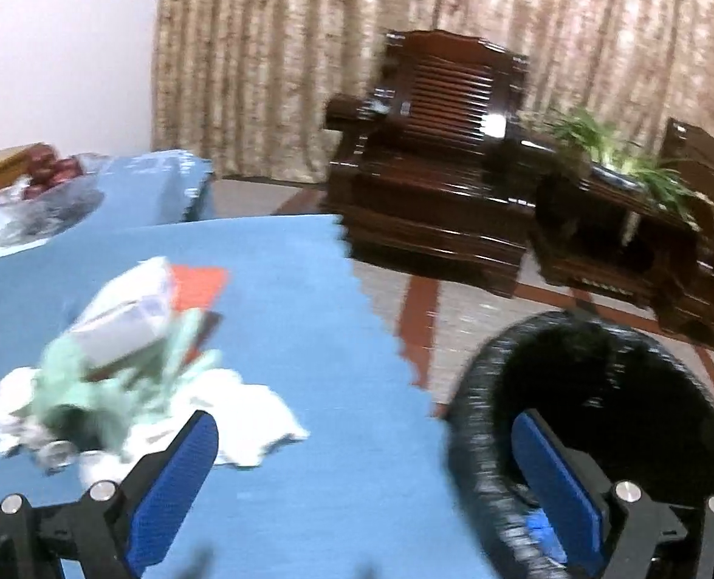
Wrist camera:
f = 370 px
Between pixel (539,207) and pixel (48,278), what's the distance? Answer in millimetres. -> 1962
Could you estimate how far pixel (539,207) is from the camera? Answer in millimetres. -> 1737
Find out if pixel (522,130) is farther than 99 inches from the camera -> no
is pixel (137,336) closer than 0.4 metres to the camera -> yes
